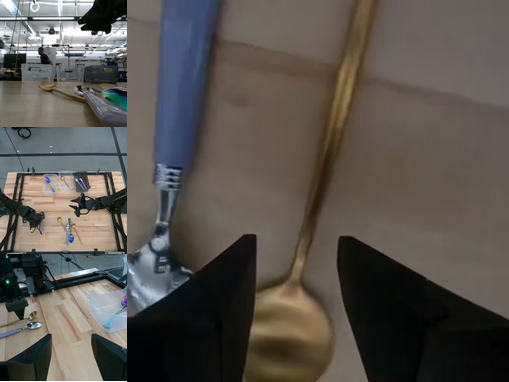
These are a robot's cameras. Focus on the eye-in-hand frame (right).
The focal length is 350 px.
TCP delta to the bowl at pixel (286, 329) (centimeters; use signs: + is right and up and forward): (0, -4, 1)
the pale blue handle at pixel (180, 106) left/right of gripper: left
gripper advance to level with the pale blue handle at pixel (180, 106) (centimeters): 2
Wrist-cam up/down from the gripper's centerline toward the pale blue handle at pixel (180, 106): up
